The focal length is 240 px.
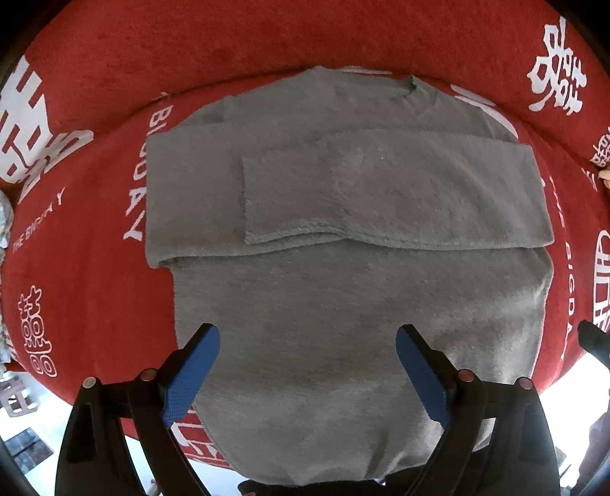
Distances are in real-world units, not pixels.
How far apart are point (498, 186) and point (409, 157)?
108mm

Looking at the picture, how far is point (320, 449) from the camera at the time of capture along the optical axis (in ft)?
0.547

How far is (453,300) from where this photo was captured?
0.172m

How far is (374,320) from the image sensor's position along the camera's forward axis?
0.174m

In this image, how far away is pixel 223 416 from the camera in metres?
0.170

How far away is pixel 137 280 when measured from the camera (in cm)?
19.7

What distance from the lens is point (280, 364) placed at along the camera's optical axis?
172 mm

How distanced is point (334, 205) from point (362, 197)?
2.4cm

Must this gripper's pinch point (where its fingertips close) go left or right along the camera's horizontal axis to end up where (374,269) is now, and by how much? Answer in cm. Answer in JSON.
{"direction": "right", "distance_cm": 5.6}

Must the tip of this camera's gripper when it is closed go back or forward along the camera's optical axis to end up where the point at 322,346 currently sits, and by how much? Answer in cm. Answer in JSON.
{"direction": "forward", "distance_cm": 4.2}

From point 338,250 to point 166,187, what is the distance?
6.66 inches

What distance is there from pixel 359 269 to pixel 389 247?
32 millimetres

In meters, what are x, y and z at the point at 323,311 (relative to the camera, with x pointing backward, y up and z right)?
(-0.177, -0.040, 0.015)

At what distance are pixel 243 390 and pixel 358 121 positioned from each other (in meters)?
0.270

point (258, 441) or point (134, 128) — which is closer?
point (258, 441)

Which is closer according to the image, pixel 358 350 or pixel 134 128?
pixel 358 350

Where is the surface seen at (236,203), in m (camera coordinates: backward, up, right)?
(-0.185, 0.046, -0.056)

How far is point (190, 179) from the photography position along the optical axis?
190mm

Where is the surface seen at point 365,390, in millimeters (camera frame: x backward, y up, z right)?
(-165, -106, 49)

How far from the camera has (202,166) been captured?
0.192 meters

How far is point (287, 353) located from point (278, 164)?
0.508 ft

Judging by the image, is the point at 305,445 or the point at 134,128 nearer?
the point at 305,445

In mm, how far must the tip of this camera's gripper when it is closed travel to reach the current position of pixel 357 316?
61

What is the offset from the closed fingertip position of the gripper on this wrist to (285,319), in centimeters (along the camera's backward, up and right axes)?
(-4.7, -1.2, -1.4)

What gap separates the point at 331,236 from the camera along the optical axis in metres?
0.180
